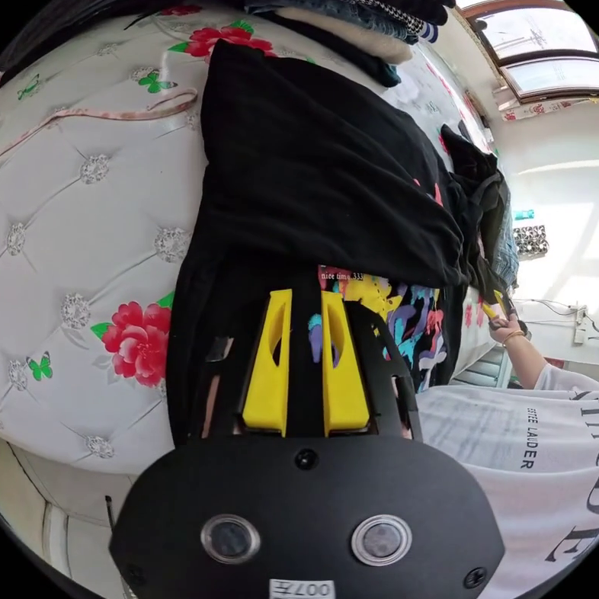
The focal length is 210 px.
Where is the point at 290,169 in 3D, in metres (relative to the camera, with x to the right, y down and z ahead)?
(-0.012, -0.153, 0.225)

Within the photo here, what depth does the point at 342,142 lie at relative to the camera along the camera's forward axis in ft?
0.804

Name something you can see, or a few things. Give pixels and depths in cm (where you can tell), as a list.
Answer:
- bright printed panel (401, 316): 35.6 cm
- quilted white bed cover (72, 225)
- black hoodie (323, 171): 24.3 cm

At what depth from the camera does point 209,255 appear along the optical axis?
0.194m

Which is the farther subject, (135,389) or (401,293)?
(401,293)

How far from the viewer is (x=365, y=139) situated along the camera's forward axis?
0.842ft

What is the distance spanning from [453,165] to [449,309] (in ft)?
1.741

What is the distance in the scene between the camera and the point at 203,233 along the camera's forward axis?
18.9 centimetres

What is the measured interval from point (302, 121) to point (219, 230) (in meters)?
0.183

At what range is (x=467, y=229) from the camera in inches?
18.37

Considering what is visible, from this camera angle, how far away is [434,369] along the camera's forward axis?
0.434 meters

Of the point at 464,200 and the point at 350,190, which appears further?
the point at 464,200

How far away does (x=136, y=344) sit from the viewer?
18.3 cm

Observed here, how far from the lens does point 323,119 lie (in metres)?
0.230

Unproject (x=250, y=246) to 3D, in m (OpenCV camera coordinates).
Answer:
(-0.048, -0.052, 0.203)

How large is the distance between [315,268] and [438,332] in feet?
1.117

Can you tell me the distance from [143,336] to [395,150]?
45.6 cm

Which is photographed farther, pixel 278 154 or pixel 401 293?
pixel 401 293
